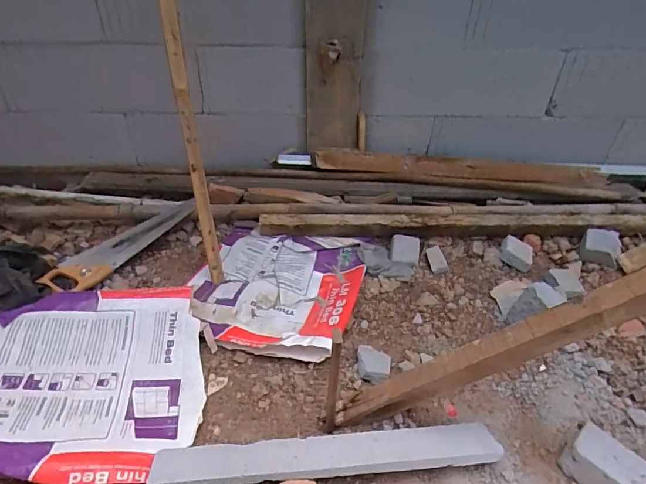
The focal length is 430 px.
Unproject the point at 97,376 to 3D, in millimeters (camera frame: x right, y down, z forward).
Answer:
(-447, 267, 843)

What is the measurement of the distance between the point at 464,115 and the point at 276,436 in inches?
41.20

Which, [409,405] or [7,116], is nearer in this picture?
[409,405]

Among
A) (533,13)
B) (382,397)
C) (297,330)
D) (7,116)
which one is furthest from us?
(7,116)

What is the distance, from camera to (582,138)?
141.7 cm

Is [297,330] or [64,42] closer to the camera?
[297,330]

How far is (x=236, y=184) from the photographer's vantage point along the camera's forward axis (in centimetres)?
132.4

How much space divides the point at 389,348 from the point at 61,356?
68.5cm

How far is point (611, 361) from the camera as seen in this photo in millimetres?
955

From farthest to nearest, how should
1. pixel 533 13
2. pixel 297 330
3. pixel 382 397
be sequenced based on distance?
pixel 533 13
pixel 297 330
pixel 382 397

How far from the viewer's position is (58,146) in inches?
53.26

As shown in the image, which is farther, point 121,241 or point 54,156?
point 54,156

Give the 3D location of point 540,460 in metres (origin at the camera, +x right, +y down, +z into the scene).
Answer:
(0.390, 0.394, 0.783)

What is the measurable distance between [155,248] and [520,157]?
120.1 centimetres

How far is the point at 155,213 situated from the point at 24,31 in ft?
1.96

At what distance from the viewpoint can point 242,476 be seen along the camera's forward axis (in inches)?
27.06

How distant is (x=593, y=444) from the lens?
73.7 cm

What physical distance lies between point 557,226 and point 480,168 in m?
0.28

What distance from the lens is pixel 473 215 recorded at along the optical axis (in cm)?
123.8

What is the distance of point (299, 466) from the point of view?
70.7 centimetres

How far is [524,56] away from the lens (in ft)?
3.83

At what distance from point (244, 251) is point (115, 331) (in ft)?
1.25

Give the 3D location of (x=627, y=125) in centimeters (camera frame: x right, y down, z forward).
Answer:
(95.4, -36.7, 137.3)
